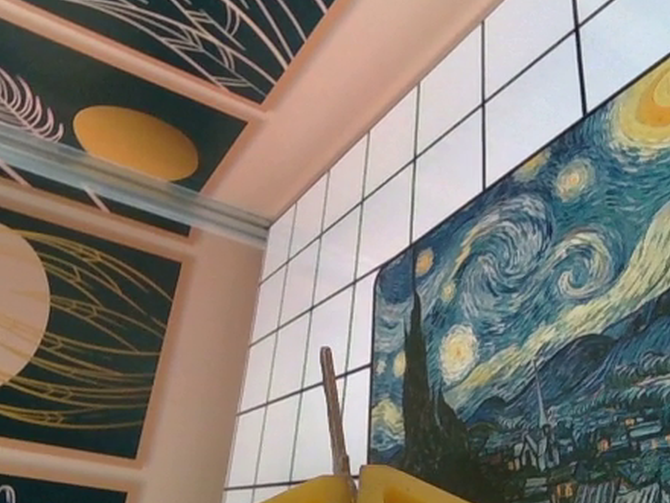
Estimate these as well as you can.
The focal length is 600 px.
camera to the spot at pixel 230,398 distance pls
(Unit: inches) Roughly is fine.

34

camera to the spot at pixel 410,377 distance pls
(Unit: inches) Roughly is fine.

13

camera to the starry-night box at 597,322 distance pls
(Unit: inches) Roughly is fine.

9

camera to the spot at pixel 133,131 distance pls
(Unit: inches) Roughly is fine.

34

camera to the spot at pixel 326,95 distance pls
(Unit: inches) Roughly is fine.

29

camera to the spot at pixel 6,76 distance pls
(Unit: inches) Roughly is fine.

30

